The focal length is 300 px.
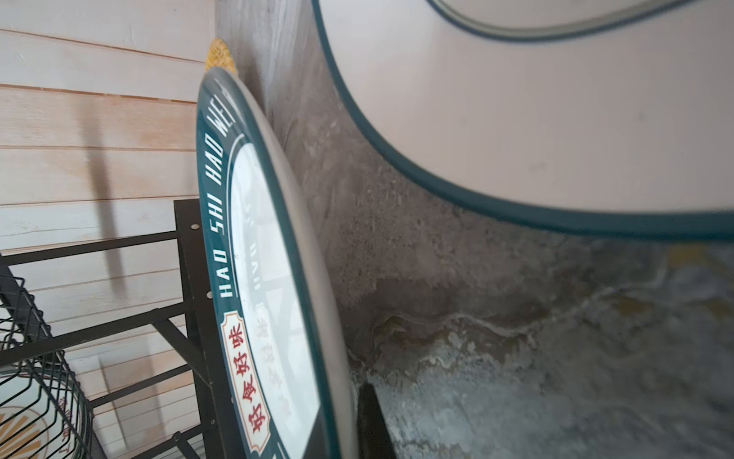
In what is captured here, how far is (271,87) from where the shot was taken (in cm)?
23.3

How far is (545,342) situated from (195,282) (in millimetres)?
288

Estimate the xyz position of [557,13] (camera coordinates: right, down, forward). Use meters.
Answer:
(0.043, -0.046, 0.072)

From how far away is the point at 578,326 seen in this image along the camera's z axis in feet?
0.270

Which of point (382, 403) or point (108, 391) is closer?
point (382, 403)

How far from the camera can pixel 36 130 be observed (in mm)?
334

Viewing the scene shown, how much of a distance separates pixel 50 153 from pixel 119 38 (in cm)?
16.4

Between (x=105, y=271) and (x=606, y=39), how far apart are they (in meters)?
0.633

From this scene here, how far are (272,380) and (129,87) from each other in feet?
1.297

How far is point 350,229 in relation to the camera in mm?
166

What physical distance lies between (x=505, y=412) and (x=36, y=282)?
63.1cm

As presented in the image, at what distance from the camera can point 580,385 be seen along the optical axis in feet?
0.274

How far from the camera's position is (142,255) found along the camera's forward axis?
48.5 cm

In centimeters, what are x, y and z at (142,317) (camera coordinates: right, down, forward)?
(-19.5, 7.1, 24.7)

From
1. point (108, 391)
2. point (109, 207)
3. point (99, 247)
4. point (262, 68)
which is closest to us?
point (262, 68)

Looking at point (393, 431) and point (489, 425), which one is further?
point (393, 431)

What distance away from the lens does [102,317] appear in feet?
1.663

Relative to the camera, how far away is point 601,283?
0.253 feet

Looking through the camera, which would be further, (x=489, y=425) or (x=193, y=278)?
(x=193, y=278)

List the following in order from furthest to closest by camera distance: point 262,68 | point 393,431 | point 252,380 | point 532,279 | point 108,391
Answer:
point 108,391, point 262,68, point 252,380, point 393,431, point 532,279

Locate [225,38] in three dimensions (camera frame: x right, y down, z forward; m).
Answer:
(-0.157, -0.198, 0.324)

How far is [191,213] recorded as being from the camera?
341mm

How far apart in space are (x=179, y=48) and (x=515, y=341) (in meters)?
0.462
